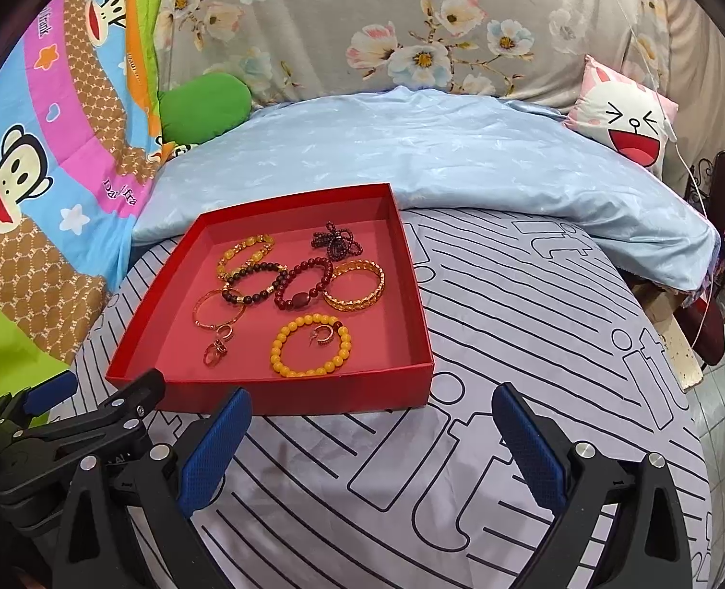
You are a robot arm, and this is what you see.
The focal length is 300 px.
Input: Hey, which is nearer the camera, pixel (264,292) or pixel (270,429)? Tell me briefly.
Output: That would be pixel (270,429).
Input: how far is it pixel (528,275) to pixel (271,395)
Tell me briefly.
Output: It's about 24.8cm.
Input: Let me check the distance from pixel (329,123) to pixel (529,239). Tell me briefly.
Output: approx 56.4cm
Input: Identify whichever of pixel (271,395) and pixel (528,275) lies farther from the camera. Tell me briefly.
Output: Pixel (528,275) is the farther one.
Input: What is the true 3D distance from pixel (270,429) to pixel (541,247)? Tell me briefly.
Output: ~31.9cm
